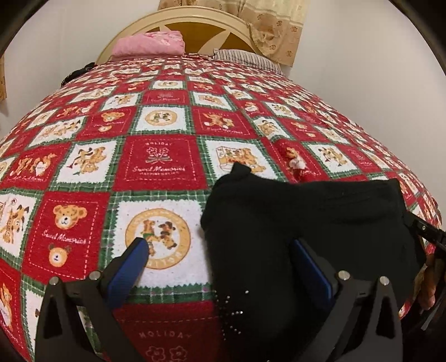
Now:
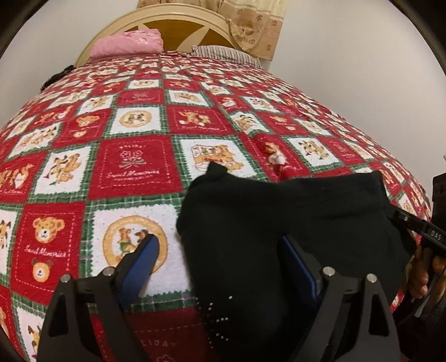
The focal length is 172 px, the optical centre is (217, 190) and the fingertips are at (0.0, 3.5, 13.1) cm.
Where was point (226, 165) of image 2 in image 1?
[249, 167]
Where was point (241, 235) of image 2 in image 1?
[262, 233]
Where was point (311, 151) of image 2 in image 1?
[330, 158]
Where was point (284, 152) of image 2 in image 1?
[304, 157]
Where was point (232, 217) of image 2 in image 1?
[254, 215]
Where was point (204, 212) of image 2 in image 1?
[228, 208]
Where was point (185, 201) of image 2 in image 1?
[210, 198]
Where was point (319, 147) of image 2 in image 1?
[338, 154]
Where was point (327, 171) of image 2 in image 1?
[345, 178]
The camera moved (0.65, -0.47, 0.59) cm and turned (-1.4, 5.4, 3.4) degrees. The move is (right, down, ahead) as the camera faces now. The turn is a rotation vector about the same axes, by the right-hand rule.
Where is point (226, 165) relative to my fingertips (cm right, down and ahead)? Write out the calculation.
Match in image 1: (249, 167)
Lens distortion: small
Corrected for the turn = (249, 167) rotated by (1.4, -5.4, -3.4) degrees = (231, 162)
Disparity in x = 231 - 226 = 5 px, too small to triangulate
Depth ≈ 18.0 cm
Right of the camera = (x - centre x) × depth / focal length = (226 - 217) × 18.0 / 172 = 0.9 cm
Down from the camera = (y - centre y) × depth / focal length = (165 - 190) × 18.0 / 172 = -2.6 cm
From the fingertips = (right, down, depth) - fingertips = (0.9, -2.6, 18.0) - (0.0, 3.5, 13.1) = (0.9, -6.1, 4.9) cm
Between the fingers? no
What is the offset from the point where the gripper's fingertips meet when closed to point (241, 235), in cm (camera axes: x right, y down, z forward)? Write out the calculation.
Match in image 1: (262, 233)
Lens distortion: too large to triangulate
Depth ≈ 11.2 cm
Right of the camera = (x - centre x) × depth / focal length = (241 - 217) × 11.2 / 172 = 1.6 cm
Down from the camera = (y - centre y) × depth / focal length = (235 - 190) × 11.2 / 172 = 2.9 cm
From the fingertips = (right, down, depth) - fingertips = (1.6, 2.9, 11.2) - (0.0, 3.5, 13.1) = (1.6, -0.6, -1.9) cm
Between the fingers? yes
